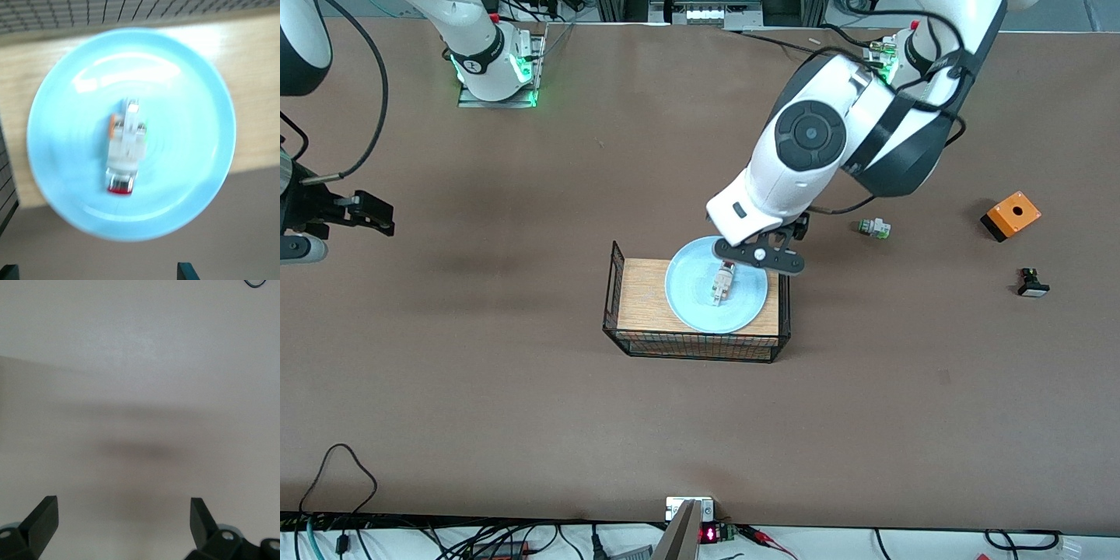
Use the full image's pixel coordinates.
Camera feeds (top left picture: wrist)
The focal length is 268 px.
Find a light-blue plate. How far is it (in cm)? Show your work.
Location: (183, 138)
Endpoints: (67, 220), (194, 51)
Apparent span = sqrt((194 - 67)^2 + (220 - 51)^2) = 211 px
Real span: about 18.4 cm
Depth = focal length * real span / apparent span = 268 * 18.4 / 211 = 23.4 cm
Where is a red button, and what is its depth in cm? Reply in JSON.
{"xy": [119, 190], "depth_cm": 22.8}
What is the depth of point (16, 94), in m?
0.231
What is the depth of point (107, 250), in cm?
45.6
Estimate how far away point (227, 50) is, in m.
0.246
